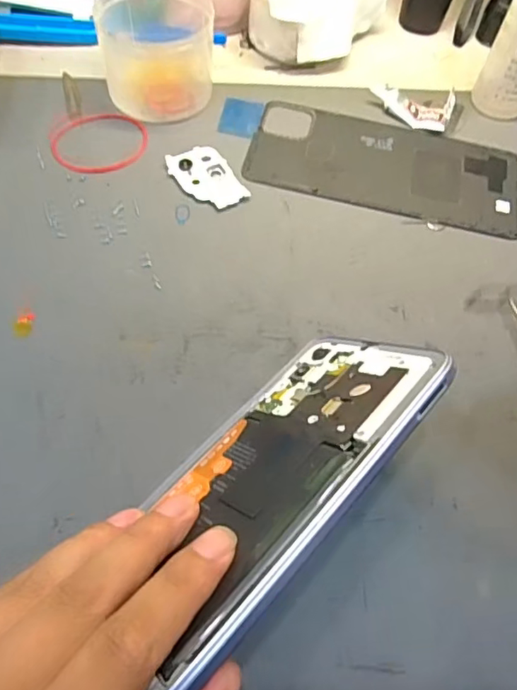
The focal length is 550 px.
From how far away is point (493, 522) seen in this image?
220mm

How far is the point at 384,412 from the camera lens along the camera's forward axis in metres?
0.186

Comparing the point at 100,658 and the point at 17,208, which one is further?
the point at 17,208

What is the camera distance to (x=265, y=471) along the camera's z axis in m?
0.191

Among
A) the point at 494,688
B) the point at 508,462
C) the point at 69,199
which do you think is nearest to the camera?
the point at 494,688

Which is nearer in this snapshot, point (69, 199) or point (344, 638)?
point (344, 638)

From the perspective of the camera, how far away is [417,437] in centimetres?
23.5

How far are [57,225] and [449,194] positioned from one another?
0.213 m

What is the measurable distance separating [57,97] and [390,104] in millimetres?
202

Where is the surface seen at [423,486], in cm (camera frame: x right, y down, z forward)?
(6.7, 5.8, 22.5)

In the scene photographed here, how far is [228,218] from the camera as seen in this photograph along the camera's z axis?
0.290 m

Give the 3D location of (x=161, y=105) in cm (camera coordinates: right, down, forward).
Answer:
(-5.7, -14.2, 32.8)

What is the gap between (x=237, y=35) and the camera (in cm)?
37.9

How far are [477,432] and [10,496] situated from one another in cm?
19.4

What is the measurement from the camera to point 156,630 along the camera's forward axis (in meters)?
0.140

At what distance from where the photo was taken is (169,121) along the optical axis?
326mm

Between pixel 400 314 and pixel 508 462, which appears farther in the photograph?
pixel 400 314

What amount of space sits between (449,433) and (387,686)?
0.331 feet

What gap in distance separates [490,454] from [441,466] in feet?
0.076

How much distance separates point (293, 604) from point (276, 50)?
1.093ft

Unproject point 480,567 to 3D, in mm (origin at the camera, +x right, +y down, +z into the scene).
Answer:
(86, 86, 211)

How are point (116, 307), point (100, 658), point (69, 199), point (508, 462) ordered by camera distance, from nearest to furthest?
point (100, 658) < point (508, 462) < point (116, 307) < point (69, 199)

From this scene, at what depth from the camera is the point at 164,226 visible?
0.285 m
